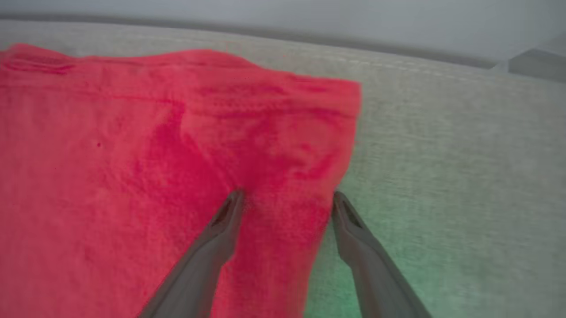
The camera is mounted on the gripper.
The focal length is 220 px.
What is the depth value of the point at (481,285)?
approximately 111 mm
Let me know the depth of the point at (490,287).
approximately 111 mm
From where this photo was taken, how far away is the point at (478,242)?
approximately 113 mm
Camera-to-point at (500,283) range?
approximately 111 mm
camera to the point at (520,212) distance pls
approximately 115 mm
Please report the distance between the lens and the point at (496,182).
approximately 115 mm
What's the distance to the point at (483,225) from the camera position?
approximately 114 mm
